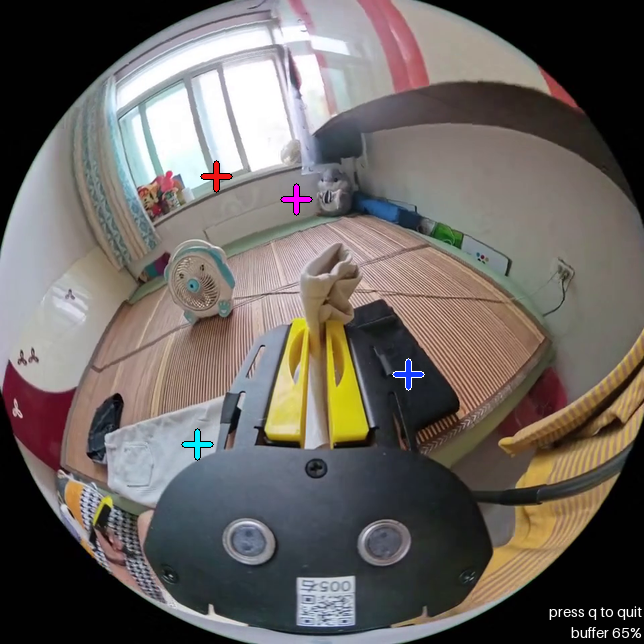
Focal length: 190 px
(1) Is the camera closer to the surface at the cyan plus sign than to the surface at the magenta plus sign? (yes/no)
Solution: yes
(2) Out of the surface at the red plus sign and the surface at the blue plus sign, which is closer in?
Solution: The surface at the blue plus sign is closer to the camera.
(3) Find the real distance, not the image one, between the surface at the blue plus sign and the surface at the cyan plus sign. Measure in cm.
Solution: My estimate is 51.2 centimeters.
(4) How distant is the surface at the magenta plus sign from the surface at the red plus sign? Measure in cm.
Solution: 76.5 centimeters
